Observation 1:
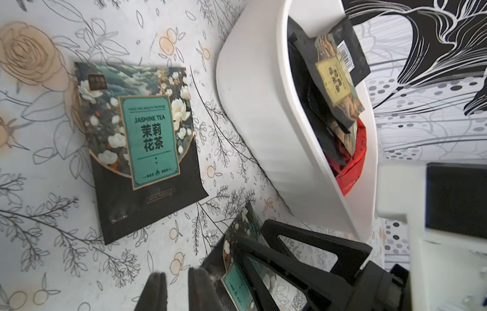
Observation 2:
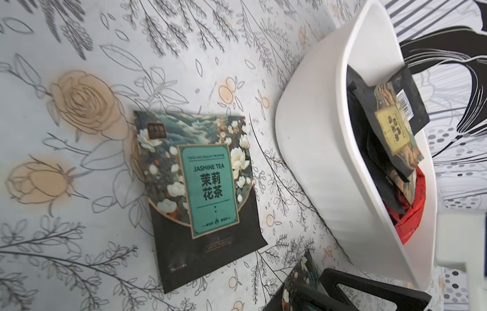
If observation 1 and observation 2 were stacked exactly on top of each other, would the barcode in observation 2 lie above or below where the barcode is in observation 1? below
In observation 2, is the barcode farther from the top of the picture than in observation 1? yes
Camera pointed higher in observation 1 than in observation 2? no
